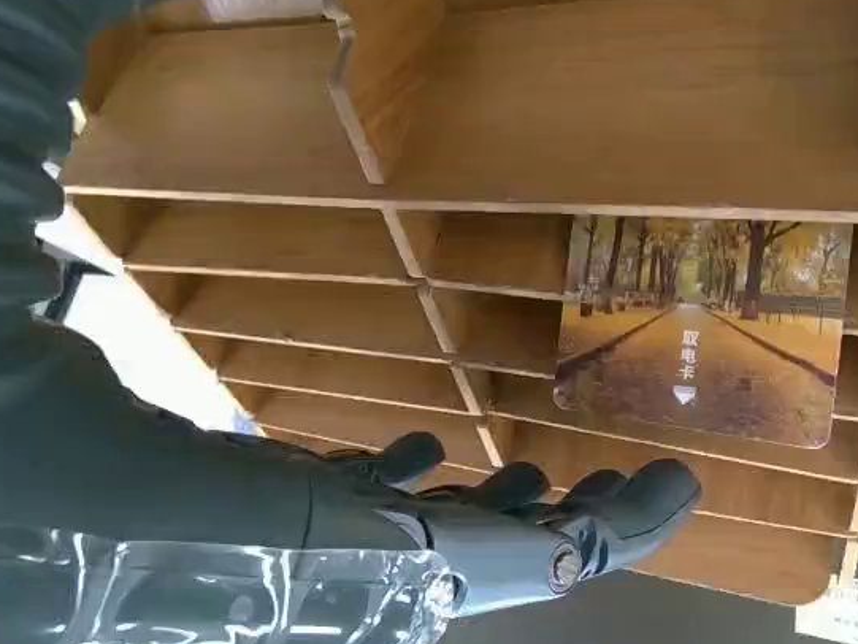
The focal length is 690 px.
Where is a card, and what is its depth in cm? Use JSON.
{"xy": [708, 308], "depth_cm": 13.3}
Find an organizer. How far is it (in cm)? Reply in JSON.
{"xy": [367, 111], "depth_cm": 13.2}
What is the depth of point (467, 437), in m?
0.217
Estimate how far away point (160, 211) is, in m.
0.200
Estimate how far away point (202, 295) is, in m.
0.216
